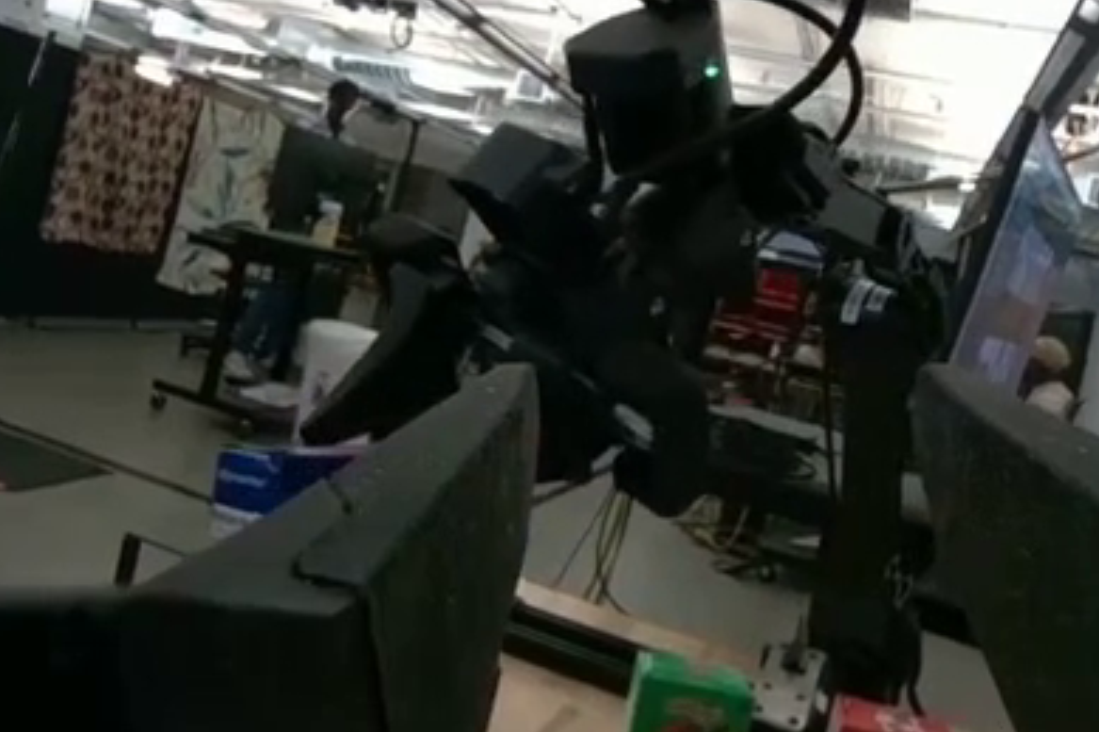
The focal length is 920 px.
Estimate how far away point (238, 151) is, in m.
5.58
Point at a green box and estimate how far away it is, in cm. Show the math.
Pixel: (690, 699)
Edges: (628, 698), (752, 698)
Span in pixels = 752 - 628 = 124 px
Actual span: about 7.7 cm
Distance from the camera = focal length * actual span / span in pixels = 920 * 7.7 / 124 = 57.1 cm
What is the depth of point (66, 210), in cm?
509.3
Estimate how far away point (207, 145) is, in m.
5.61
